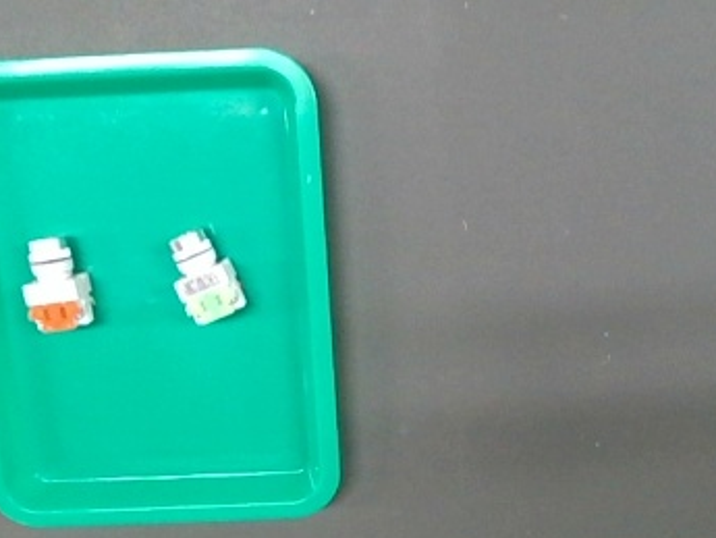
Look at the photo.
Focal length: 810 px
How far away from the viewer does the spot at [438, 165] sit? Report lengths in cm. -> 56.7 centimeters
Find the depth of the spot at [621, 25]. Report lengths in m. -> 0.546 meters
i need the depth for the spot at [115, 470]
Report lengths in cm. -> 61.5 centimeters
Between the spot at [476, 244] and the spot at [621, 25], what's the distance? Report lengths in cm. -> 17.4 centimeters
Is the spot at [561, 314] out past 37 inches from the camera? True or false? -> false
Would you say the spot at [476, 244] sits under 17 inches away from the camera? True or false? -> false
